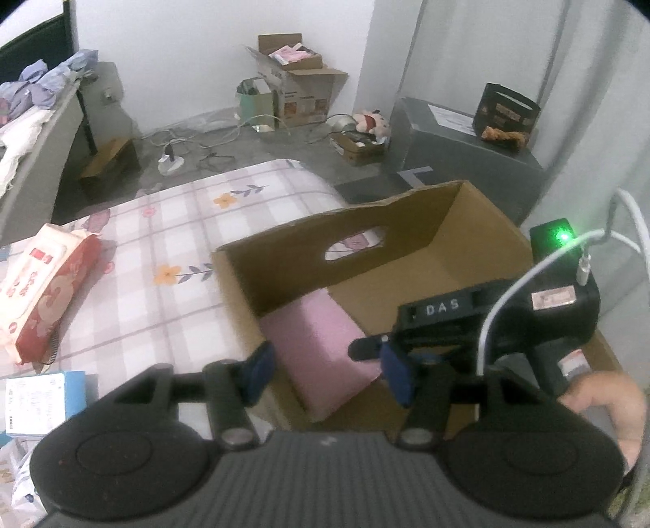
Which is closer to where the photo was taken from, the point at (146,97) or the point at (224,193)?
a. the point at (146,97) b. the point at (224,193)
b
How far into the scene is the point at (345,111), counting from the camera?
a. 15.4 inches b. 8.3 inches c. 53.8 inches d. 28.8 inches
c
Depth ordering question: the point at (399,150) in front of the point at (165,83) relative to the camera?
a. No b. Yes
b
Is the point at (358,157) farther from the camera than the point at (259,210), or is it the other way around?
a. the point at (259,210) b. the point at (358,157)
b
Please compute the straight-line distance between the point at (146,97) and the point at (165,83).
a. 2.4 inches b. 4.9 inches c. 0.6 inches d. 1.2 inches
b
